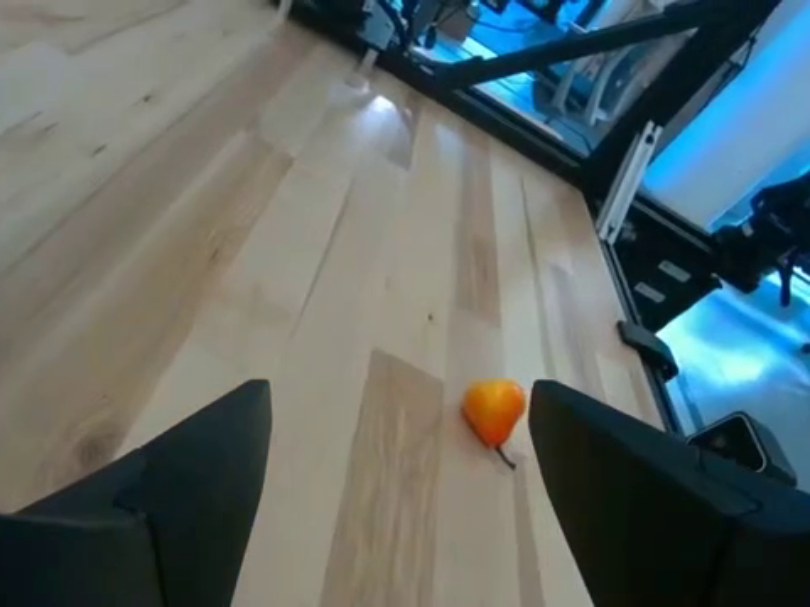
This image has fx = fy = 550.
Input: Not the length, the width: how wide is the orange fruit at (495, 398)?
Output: About 0.030 m across.
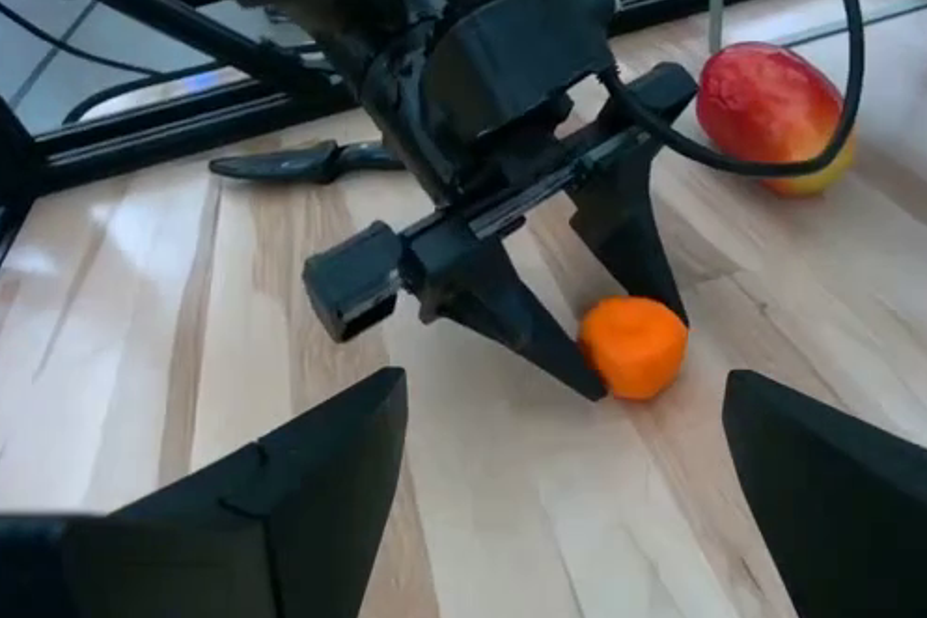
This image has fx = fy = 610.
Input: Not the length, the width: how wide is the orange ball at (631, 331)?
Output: About 0.036 m across.
